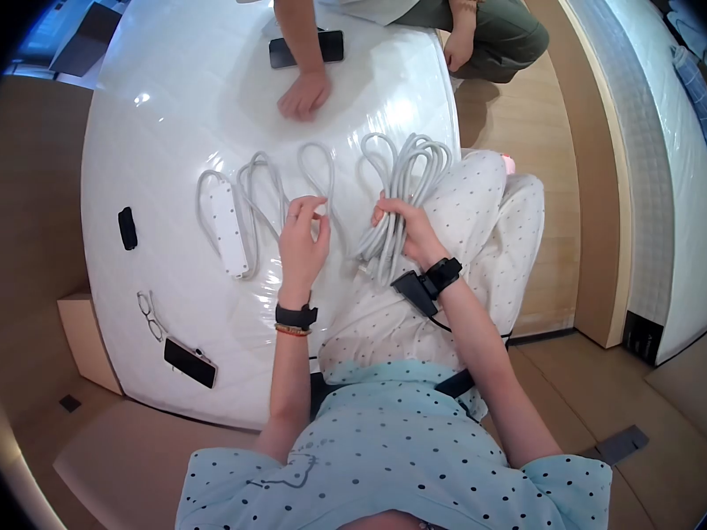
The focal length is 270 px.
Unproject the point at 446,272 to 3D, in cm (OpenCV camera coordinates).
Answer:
(12.9, 1.0, 36.2)

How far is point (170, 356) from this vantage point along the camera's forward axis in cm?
57.8

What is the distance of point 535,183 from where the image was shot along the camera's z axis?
45.0cm

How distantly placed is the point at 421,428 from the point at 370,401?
0.285ft

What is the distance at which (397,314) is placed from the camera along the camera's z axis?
410 millimetres

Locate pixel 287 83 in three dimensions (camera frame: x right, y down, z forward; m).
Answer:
(-0.136, -0.365, 0.444)

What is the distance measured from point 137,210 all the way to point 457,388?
2.696ft

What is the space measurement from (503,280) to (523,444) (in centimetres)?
28.3

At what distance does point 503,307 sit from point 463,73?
2.308ft

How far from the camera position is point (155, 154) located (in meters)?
0.516

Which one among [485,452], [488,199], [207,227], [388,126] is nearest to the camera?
[485,452]

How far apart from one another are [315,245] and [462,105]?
0.853 m

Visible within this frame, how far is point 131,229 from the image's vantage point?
54.5cm

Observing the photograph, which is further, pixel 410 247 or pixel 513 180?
pixel 513 180

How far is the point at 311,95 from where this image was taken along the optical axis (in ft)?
1.416

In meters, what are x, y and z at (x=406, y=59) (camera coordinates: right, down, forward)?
(0.100, -0.414, 0.422)

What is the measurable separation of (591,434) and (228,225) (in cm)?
98.5

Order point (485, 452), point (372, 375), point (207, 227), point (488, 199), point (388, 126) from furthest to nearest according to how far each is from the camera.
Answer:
point (207, 227) > point (388, 126) > point (488, 199) > point (372, 375) > point (485, 452)

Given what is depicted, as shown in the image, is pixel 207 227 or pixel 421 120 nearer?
pixel 421 120

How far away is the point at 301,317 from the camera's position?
36.6 cm

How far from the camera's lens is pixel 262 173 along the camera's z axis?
1.560 ft

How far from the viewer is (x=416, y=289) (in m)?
0.385
